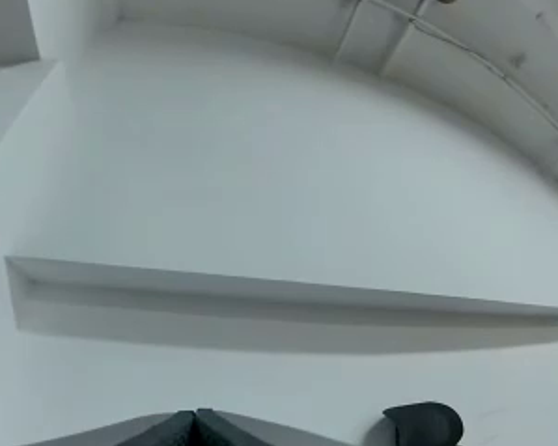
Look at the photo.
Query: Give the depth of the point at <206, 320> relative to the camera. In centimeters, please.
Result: Approximately 73.1 cm.
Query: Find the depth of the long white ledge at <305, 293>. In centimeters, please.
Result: Approximately 80.3 cm.
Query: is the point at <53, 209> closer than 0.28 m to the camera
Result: Nope.
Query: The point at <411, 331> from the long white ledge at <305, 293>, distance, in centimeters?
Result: Approximately 49.4 cm.
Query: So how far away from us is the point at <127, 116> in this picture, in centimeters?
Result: Approximately 89.2 cm.
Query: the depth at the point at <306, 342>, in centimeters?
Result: Approximately 81.0 cm.
